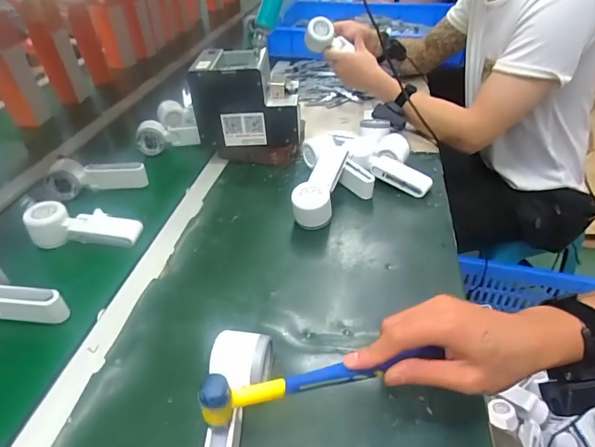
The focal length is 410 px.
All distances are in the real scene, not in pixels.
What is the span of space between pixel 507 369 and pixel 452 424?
0.094 meters

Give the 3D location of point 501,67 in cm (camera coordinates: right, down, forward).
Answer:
(37.0, -28.3, 74.1)

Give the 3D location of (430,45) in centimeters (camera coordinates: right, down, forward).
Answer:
(33.3, -44.4, 102.0)

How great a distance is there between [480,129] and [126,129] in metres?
0.906

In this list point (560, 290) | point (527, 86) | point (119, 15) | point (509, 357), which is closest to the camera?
point (509, 357)

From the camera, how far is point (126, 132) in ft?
3.756

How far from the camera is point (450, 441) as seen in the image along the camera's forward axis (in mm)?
371

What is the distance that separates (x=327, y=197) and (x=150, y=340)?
0.990 ft

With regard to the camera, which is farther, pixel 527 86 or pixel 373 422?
pixel 527 86

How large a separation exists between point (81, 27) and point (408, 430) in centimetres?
125.9

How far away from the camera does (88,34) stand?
114.5 centimetres

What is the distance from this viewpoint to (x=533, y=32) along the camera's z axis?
0.689m

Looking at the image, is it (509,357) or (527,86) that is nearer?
(509,357)

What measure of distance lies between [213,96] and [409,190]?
35.9 cm

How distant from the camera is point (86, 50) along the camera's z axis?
118.7 centimetres

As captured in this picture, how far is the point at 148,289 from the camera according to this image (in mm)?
515

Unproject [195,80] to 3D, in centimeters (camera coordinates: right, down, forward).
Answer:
(-16.4, -23.0, 65.4)

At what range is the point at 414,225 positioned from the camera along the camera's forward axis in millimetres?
609

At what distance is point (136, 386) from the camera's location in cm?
41.7

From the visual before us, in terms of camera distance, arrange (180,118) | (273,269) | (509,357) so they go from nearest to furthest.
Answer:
(509,357), (273,269), (180,118)

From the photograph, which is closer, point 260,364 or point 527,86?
point 260,364

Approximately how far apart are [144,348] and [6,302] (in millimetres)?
174

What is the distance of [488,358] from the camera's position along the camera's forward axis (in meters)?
0.321
